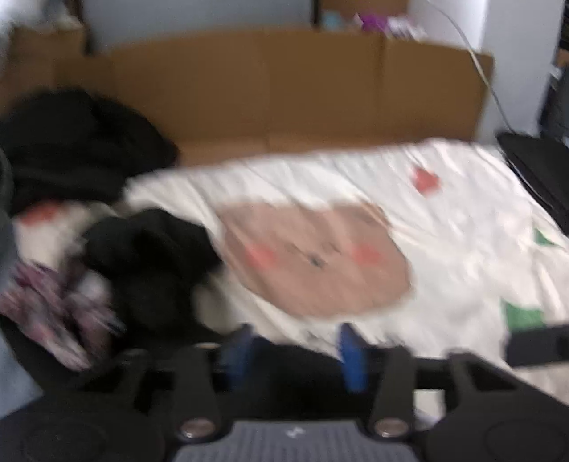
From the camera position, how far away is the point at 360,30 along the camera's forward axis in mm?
519

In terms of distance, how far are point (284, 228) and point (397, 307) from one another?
0.163 meters

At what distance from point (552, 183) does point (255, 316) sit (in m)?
0.555

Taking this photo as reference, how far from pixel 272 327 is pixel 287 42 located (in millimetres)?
475

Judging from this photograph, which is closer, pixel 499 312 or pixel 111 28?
pixel 499 312

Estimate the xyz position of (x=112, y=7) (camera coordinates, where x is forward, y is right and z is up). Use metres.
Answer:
(0.456, -0.331, 0.433)

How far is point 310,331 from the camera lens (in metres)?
0.283

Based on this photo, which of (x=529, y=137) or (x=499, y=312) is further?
(x=529, y=137)

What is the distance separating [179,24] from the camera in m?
0.498

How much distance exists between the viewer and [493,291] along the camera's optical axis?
312 millimetres

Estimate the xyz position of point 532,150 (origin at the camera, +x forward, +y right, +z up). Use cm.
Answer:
(51.0, 49.7, 17.3)

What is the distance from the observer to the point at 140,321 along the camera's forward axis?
0.224 metres

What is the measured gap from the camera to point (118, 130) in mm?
528

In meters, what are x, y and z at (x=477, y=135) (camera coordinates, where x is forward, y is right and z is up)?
(0.610, 0.420, 0.216)

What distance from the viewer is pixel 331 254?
360 millimetres

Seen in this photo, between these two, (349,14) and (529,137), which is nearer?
(529,137)

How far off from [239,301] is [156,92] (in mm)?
465

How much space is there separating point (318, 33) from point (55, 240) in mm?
516

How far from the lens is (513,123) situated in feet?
1.925

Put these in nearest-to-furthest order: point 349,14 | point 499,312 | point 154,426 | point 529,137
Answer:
1. point 154,426
2. point 499,312
3. point 529,137
4. point 349,14

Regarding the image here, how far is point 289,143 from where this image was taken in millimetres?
614

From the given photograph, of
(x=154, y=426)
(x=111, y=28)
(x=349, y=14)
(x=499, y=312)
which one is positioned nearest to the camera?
(x=154, y=426)

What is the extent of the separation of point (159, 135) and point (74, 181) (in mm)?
242
